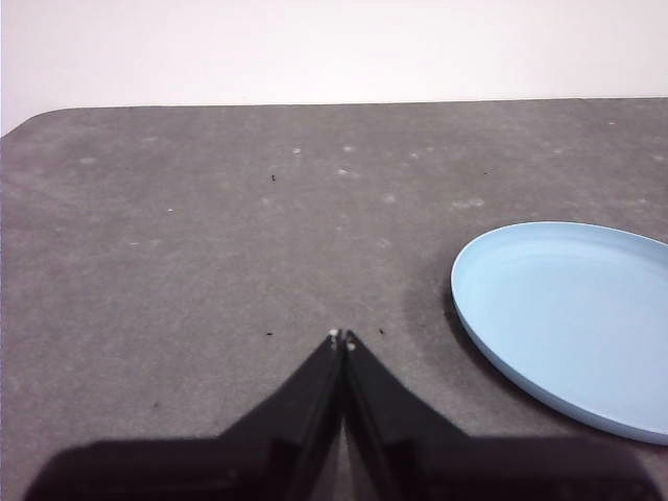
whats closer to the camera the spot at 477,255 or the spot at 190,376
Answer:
The spot at 190,376
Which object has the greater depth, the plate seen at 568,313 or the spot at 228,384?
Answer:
The plate seen at 568,313
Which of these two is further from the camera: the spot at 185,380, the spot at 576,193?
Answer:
The spot at 576,193
